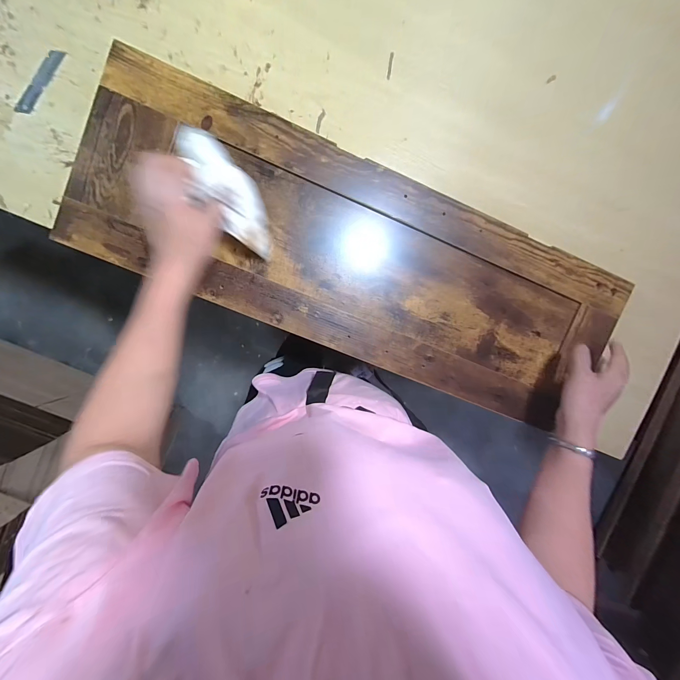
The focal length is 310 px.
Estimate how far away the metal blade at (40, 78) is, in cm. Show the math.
Endpoints: (59, 50), (20, 113)
Actual size ≈ 9.9 cm
Size in pixels = √((59 - 20)² + (113 - 50)²) = 74 px
Distance = focal length × actual size / size in pixels = 310 × 9.9 / 74 = 41.5 cm
